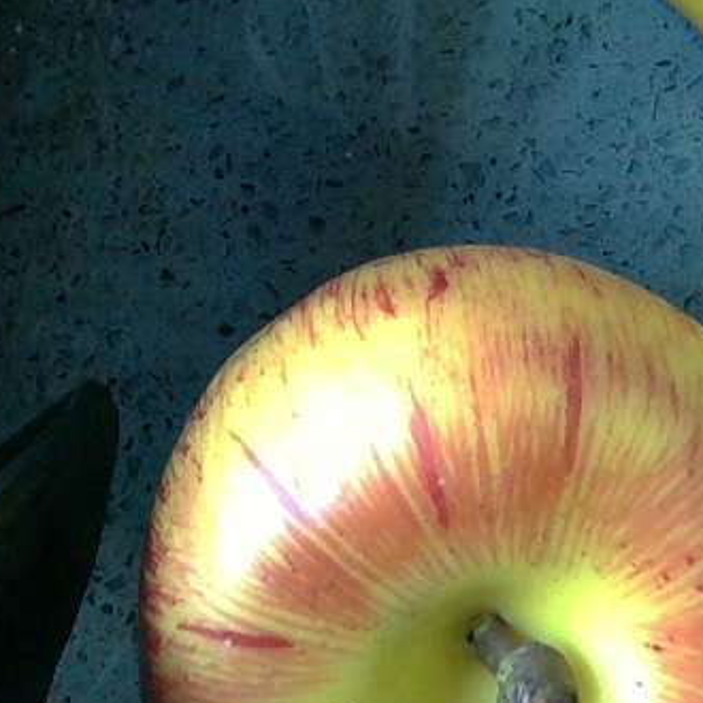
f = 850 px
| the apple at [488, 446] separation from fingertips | 3.4 centimetres |
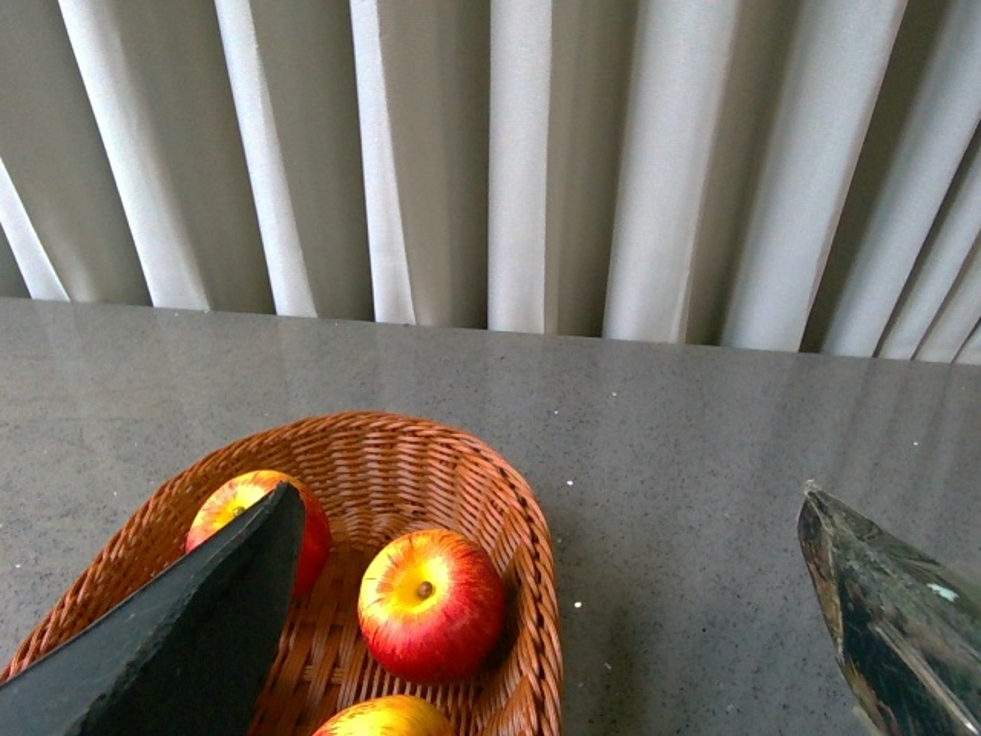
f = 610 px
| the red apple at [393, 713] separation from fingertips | 16.8 centimetres |
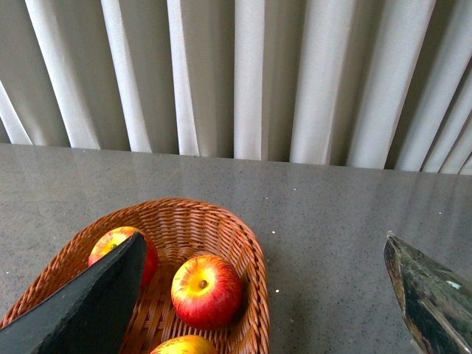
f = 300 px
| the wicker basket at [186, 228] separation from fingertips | 32.3 centimetres |
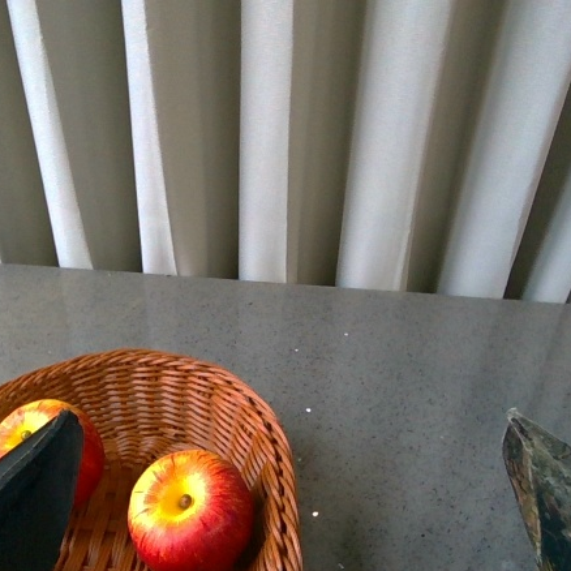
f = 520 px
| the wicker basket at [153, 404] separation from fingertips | 32.3 centimetres |
